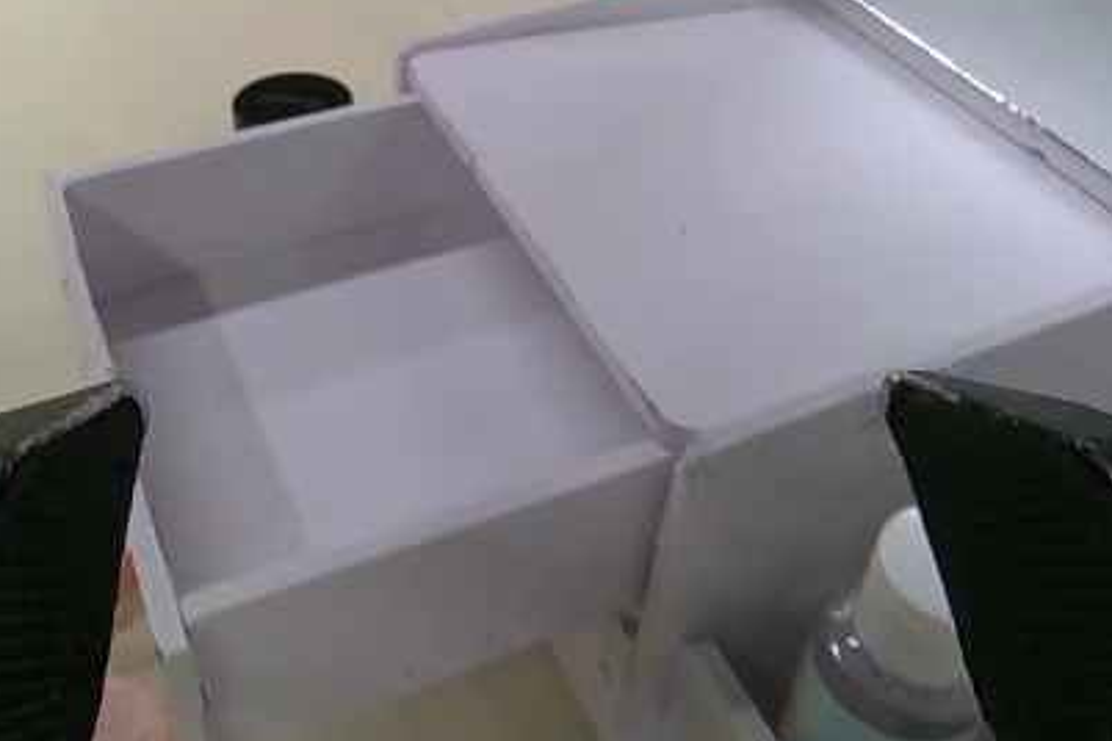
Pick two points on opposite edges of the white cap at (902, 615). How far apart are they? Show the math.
Real size ≈ 2.5 cm
Edges: (877, 540), (925, 684)
Size in pixels = √((925 - 877)² + (684 - 540)²) = 152 px
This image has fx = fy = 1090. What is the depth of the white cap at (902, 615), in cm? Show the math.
Distance = focal length × real size / size in pixels = 1090 × 2.5 / 152 = 17.9 cm
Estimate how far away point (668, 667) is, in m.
0.234
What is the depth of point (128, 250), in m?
0.281
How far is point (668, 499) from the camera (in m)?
0.204
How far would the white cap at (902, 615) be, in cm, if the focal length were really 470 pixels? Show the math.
Distance = focal length × real size / size in pixels = 470 × 2.5 / 152 = 7.7 cm
